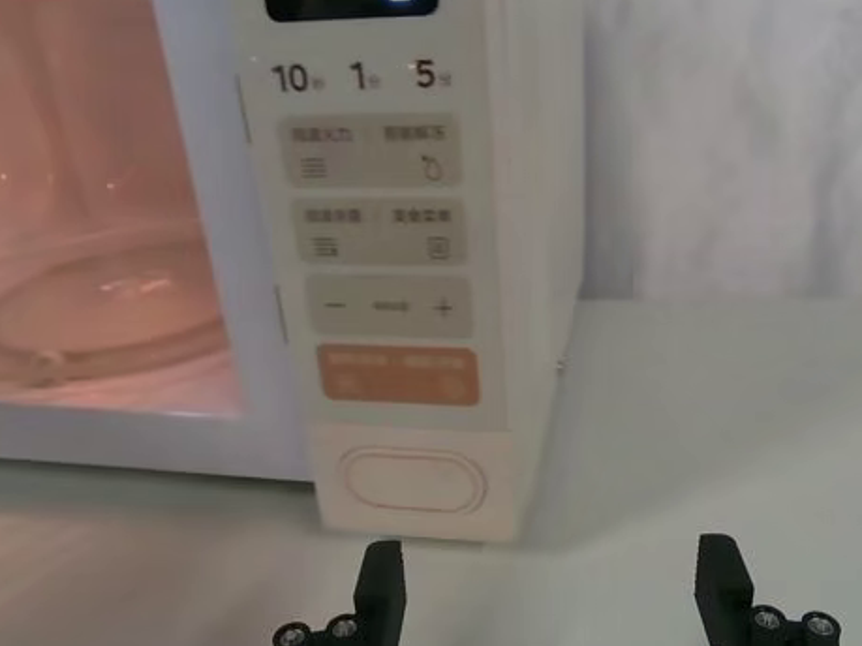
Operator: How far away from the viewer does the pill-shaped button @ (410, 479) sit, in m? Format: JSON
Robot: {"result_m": 0.280}
